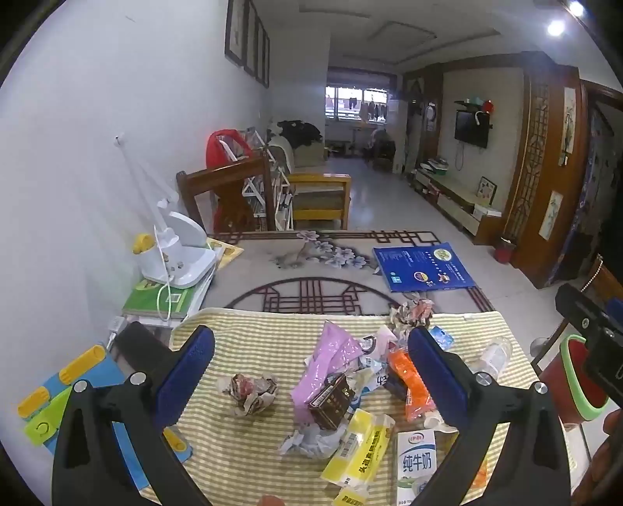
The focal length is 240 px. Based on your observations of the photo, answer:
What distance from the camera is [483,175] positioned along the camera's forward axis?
2327 millimetres

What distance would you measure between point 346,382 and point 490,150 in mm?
3212

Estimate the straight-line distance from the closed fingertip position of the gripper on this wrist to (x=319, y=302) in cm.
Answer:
37.2

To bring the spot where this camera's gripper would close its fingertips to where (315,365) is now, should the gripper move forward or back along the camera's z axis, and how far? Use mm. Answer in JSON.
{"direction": "forward", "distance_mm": 147}

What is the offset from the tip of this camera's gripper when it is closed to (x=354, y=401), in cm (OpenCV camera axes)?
(6.1, 16.1, 16.4)

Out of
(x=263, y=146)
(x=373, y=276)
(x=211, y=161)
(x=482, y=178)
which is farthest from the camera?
(x=482, y=178)

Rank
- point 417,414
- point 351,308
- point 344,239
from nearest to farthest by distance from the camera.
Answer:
point 417,414 → point 351,308 → point 344,239

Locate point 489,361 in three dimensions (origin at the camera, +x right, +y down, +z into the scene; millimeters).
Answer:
(293, 164, 289)

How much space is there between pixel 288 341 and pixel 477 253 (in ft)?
8.105

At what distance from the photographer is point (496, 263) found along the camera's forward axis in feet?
6.329

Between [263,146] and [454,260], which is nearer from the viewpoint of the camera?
[454,260]

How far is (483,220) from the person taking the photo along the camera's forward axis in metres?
2.087

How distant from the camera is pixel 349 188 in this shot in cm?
200.1

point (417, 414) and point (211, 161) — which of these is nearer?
point (417, 414)

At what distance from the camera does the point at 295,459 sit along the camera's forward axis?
237 millimetres

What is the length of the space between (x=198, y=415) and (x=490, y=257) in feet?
8.939

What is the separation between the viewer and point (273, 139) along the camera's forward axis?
2334mm

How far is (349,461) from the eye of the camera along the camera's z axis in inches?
8.36

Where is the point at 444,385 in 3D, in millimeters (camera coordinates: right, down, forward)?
(48, 44, 68)

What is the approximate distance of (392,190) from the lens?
3.593 m

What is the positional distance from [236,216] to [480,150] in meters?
3.102

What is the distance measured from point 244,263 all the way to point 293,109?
3.364 metres

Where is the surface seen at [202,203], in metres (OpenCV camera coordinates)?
(-0.437, -0.235, 0.867)

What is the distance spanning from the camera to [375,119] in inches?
180.37

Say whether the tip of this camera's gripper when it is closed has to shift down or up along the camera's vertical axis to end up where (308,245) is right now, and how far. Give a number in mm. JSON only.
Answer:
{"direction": "up", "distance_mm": 83}

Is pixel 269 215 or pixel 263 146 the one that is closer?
pixel 269 215

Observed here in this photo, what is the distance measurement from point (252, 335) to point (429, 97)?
15.143ft
